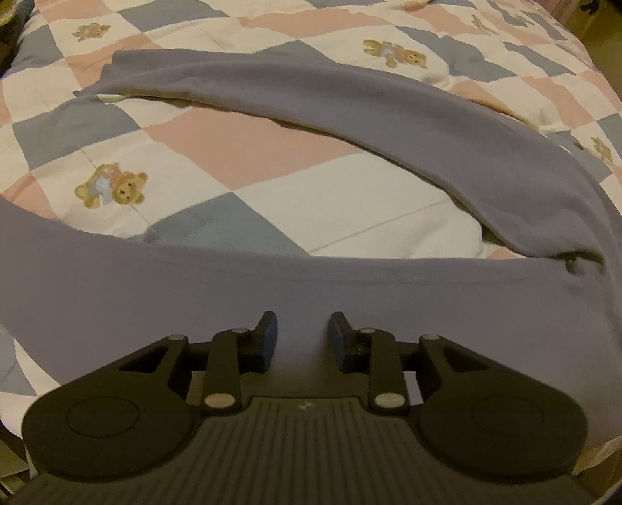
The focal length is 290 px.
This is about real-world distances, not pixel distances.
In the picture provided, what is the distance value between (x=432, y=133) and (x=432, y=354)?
0.265m

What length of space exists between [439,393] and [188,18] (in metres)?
0.562

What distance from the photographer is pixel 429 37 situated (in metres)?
0.374

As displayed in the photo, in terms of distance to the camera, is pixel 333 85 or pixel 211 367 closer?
pixel 211 367

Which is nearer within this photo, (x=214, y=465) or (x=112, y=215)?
(x=214, y=465)

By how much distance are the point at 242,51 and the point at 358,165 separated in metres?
0.240

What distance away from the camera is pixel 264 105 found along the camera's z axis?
274 mm

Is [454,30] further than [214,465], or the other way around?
[454,30]

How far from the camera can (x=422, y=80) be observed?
1.109 ft

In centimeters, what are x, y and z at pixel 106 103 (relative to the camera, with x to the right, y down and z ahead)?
(-25.9, -19.2, 27.0)

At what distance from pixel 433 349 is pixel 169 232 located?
0.694 ft

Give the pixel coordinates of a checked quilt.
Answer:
(253, 152)

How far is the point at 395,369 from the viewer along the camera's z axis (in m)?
0.077

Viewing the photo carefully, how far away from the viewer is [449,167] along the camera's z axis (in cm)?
26.2

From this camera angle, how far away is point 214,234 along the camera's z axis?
223 mm

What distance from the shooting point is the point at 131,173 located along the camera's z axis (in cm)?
23.8

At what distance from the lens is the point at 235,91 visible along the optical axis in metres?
0.272

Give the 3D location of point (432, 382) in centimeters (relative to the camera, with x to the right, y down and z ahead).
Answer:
(3.6, 3.8, 7.4)
